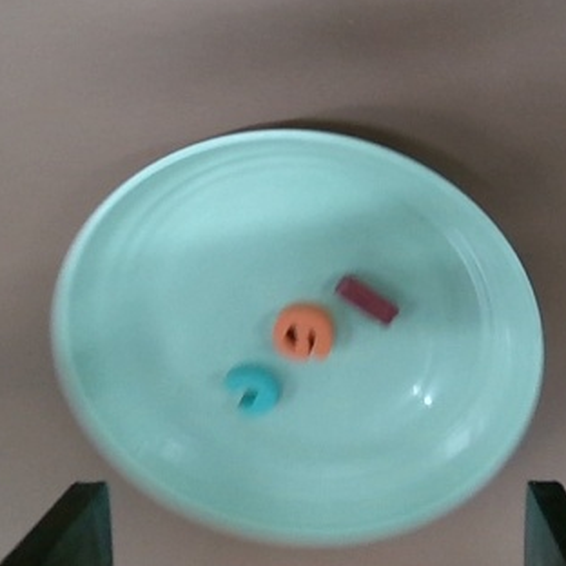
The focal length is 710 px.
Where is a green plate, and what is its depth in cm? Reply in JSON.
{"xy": [142, 421], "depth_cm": 31.2}
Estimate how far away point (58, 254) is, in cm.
30.0
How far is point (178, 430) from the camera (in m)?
0.320
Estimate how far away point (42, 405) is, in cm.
33.3
